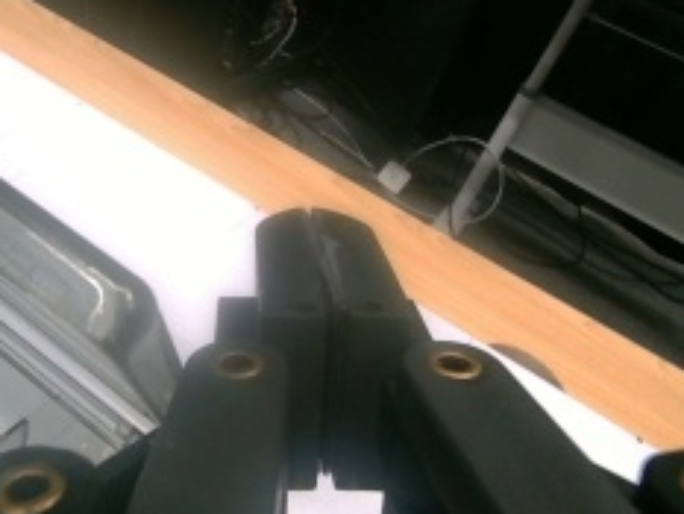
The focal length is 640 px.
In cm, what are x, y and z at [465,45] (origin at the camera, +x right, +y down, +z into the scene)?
(27.8, -48.8, 151.1)

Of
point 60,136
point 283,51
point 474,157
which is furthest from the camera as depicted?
point 283,51

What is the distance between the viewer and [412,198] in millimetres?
1701

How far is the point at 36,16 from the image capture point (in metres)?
0.439

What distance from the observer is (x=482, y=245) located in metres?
1.662

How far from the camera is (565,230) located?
186.1cm

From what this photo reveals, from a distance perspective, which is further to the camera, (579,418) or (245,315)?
(579,418)

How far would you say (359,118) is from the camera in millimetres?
1822

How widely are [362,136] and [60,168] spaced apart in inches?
62.31

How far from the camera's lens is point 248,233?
0.305m

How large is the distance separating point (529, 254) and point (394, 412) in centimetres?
169.7

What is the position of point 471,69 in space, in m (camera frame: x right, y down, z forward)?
(0.295, -0.439, 1.533)

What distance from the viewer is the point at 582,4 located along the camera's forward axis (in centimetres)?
133.4

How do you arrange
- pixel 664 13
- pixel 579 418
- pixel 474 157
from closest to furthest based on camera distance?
pixel 579 418 < pixel 664 13 < pixel 474 157

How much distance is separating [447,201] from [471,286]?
1.381 meters

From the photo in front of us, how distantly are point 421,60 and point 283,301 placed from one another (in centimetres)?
157.9

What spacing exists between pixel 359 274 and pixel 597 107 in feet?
4.929

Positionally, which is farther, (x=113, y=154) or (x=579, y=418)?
(x=113, y=154)

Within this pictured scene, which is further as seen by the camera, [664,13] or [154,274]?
[664,13]

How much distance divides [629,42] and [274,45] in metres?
0.886

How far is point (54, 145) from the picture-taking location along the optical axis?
30.5 cm

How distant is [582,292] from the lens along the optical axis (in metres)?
1.661

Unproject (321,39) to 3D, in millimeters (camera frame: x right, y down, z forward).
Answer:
(-66, -653, 1915)
